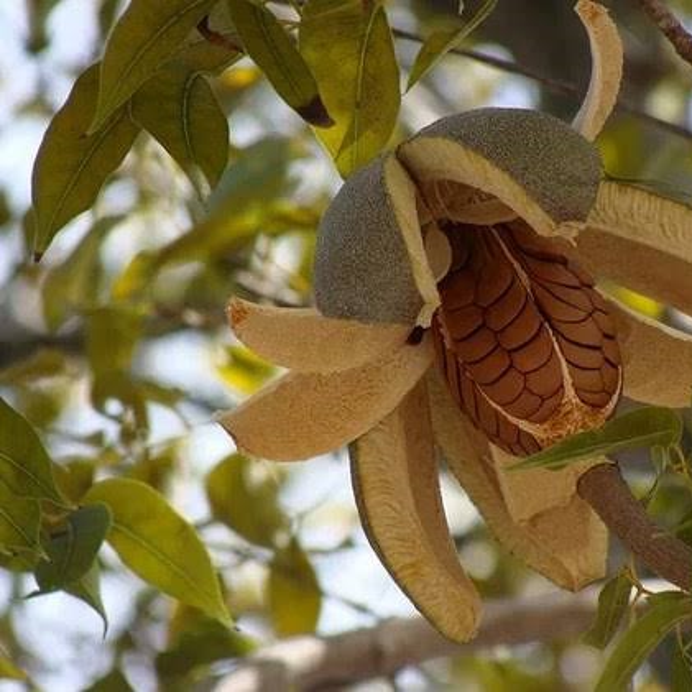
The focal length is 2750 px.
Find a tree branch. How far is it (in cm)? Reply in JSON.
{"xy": [401, 646], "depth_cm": 164.1}
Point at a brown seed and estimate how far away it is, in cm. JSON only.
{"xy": [556, 306], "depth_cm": 115.4}
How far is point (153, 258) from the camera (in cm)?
188.9
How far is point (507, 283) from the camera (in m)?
1.156
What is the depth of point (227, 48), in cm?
125.0
